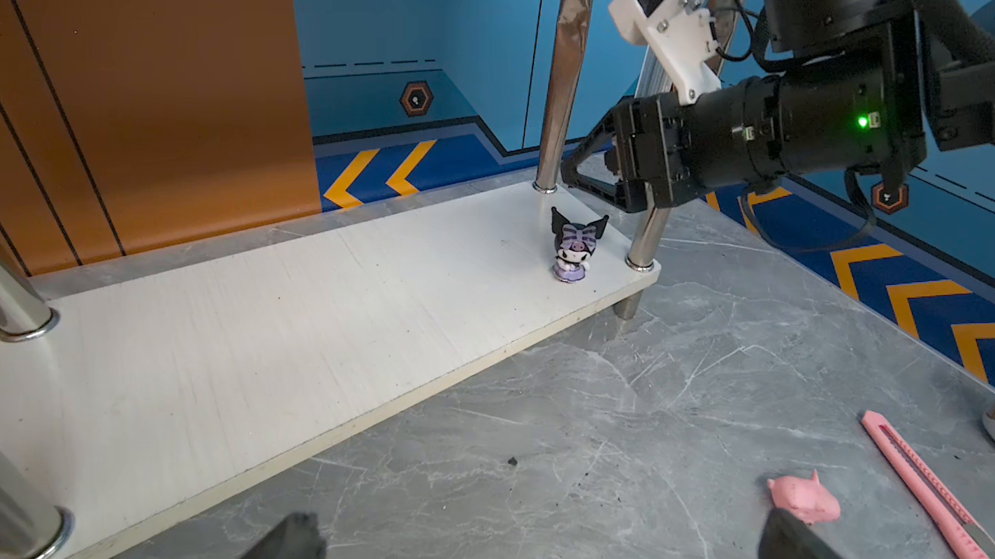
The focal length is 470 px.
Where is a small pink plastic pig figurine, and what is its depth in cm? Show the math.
Pixel: (795, 494)
Edges: (775, 505), (831, 494)
Span in the image = √((831 − 775)² + (505 − 494)²) = 57 px
True span ≈ 4.2 cm
Distance = focal length × true span ÷ span in the image = 470 × 4.2 ÷ 57 = 34.6 cm
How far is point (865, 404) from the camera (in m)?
0.482
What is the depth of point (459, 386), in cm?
42.0
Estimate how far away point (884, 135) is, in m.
0.227
